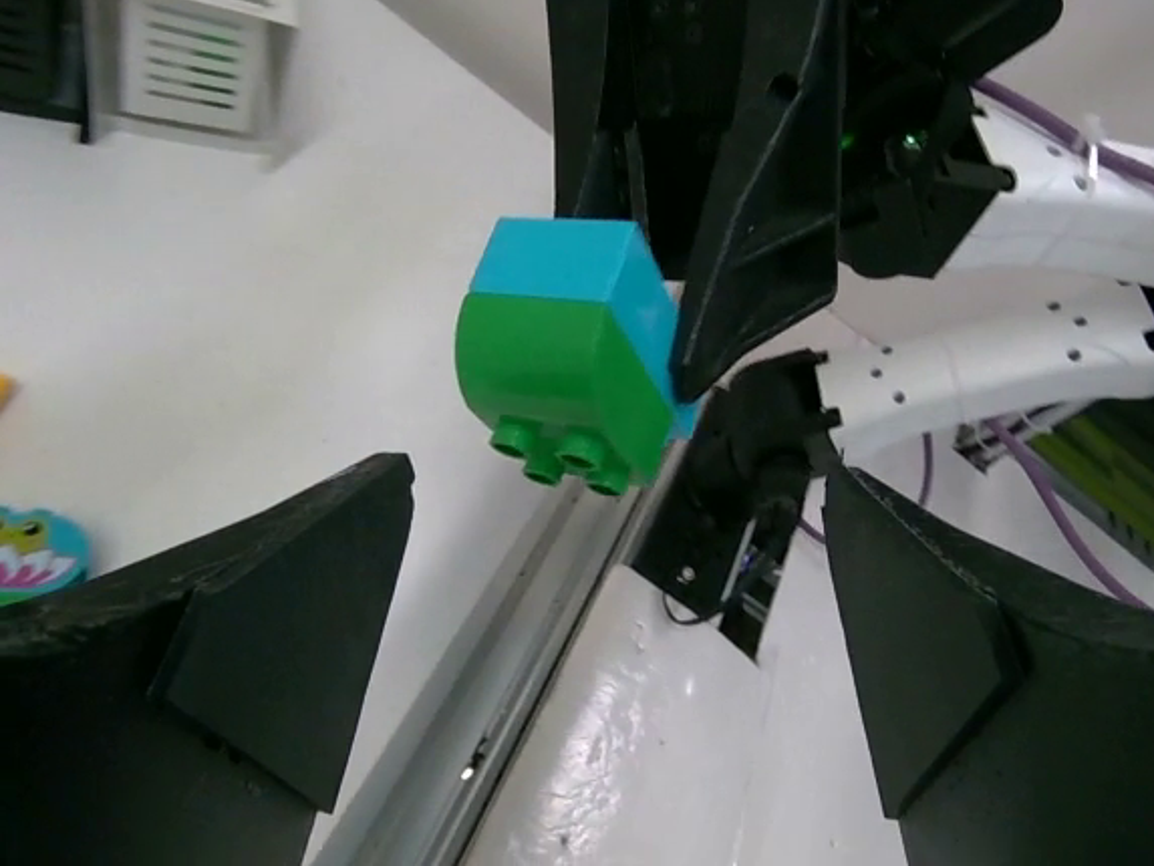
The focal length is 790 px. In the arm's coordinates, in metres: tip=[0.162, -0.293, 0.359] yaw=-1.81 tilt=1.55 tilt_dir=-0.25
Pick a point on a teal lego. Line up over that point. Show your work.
Teal lego: at (574, 260)
Where the gripper would land: (293, 800)
Error right in the image ≈ -0.018 m (measured in the arm's xy plane; from this camera angle, the point appears right of the landing spot)
Error up in the image ≈ 0.036 m
Image right, in the arm's axes = (cos(yaw), sin(yaw)) = (cos(-1.81), sin(-1.81)) = (-0.237, -0.972)
Image up, in the arm's axes = (-sin(yaw), cos(yaw)) = (0.972, -0.237)
Move = error right × image right + error up × image up = -0.018 × (-0.237, -0.972) + 0.036 × (0.972, -0.237) = (0.039, 0.009) m
Goal = tip + move = (0.162, -0.293) + (0.039, 0.009) = (0.201, -0.284) m
Length of the move = √(0.039² + 0.009²) = 0.040 m
Lined up before the move (within 0.02 m)? 0.040 ≥ 0.02, so no
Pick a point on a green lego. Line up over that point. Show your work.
Green lego: at (552, 373)
Where the gripper would land: (293, 800)
Error right in the image ≈ -0.015 m (measured in the arm's xy plane; from this camera angle, the point appears right of the landing spot)
Error up in the image ≈ 0.016 m
Image right, in the arm's axes = (cos(yaw), sin(yaw)) = (cos(-1.81), sin(-1.81)) = (-0.237, -0.972)
Image up, in the arm's axes = (-sin(yaw), cos(yaw)) = (0.972, -0.237)
Move = error right × image right + error up × image up = -0.015 × (-0.237, -0.972) + 0.016 × (0.972, -0.237) = (0.019, 0.011) m
Goal = tip + move = (0.162, -0.293) + (0.019, 0.011) = (0.181, -0.282) m
Length of the move = √(0.019² + 0.011²) = 0.022 m
Lined up before the move (within 0.02 m)? 0.022 ≥ 0.02, so no
